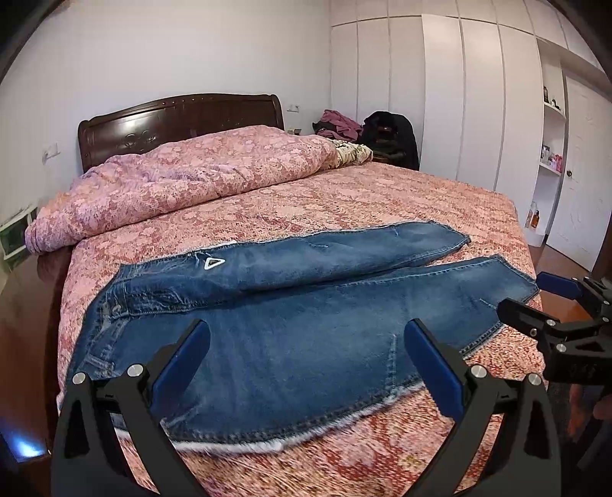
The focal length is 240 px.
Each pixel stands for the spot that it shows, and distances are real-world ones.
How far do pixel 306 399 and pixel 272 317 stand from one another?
121 mm

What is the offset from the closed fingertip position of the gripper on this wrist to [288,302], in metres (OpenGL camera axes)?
(-0.023, -0.027, -0.183)

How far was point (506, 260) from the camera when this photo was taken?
0.385 meters

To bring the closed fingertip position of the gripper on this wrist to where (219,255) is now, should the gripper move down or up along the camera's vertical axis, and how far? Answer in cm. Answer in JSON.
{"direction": "up", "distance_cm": 3.8}

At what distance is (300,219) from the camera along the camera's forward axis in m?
0.592

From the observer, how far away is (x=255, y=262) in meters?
0.367

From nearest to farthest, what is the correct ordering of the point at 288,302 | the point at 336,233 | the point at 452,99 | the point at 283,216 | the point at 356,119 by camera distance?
the point at 288,302 < the point at 336,233 < the point at 283,216 < the point at 452,99 < the point at 356,119

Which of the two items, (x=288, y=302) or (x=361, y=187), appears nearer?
(x=288, y=302)

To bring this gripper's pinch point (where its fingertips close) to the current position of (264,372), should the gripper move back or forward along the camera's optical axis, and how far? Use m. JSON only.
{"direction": "forward", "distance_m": 0.089}

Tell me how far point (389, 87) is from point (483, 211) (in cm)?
204.1

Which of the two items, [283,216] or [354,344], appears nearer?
[354,344]

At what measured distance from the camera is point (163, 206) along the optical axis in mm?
647

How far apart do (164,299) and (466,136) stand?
8.112ft

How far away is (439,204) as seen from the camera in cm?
75.0

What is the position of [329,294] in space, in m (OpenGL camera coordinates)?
(0.034, -0.053, -0.330)

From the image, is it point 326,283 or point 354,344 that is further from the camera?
point 326,283

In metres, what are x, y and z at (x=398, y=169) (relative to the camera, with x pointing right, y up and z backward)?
(0.590, 0.553, -1.339)

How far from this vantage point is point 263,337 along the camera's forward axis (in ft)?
0.859

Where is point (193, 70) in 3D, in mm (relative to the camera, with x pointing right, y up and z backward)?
(-916, 1520, -1300)

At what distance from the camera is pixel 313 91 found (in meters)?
2.240

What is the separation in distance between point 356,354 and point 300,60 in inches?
111.97

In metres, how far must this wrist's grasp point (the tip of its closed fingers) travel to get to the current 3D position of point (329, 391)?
0.122

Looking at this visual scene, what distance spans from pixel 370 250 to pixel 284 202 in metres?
0.386

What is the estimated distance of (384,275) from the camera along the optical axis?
364 millimetres

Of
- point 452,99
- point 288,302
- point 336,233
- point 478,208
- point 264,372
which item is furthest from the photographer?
point 452,99

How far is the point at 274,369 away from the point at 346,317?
11.7 cm

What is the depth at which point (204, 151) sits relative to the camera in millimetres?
1205
